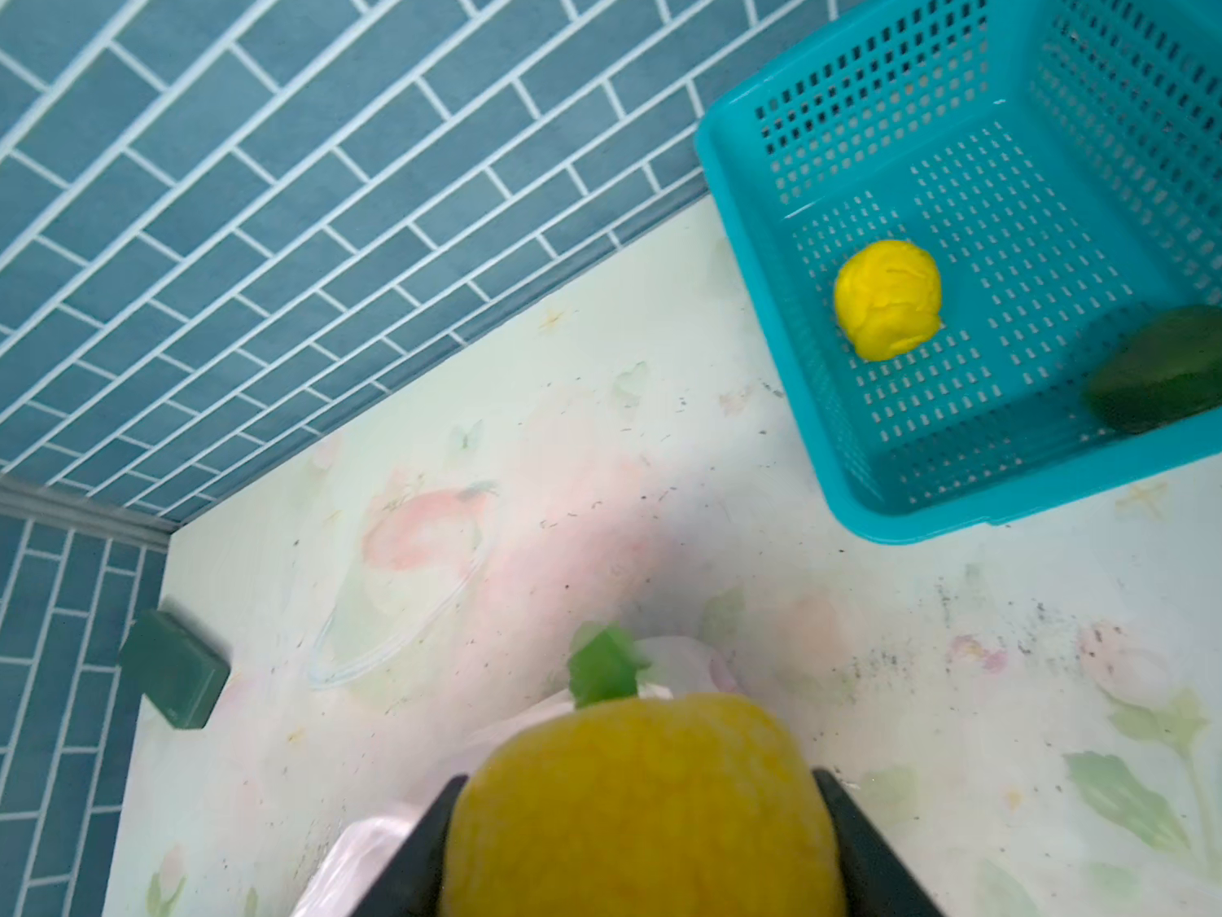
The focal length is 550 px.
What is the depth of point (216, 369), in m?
0.61
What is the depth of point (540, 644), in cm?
45.4
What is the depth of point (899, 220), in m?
0.44
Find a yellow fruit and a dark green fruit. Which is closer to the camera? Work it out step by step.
Yellow fruit: at (639, 828), depth ≈ 6.9 cm
Dark green fruit: at (1198, 360), depth ≈ 27.4 cm
Depths: 6.9 < 27.4
Answer: yellow fruit
